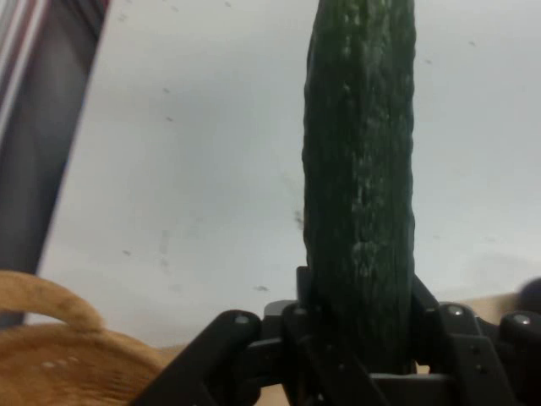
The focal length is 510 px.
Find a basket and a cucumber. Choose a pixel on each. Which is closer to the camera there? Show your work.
Basket: at (73, 363), depth ≈ 34.1 cm
Cucumber: at (359, 223), depth ≈ 13.6 cm
Depths: 13.6 < 34.1
Closer to the camera: cucumber
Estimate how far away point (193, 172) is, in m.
0.447
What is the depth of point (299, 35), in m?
0.491
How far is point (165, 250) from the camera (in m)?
0.422
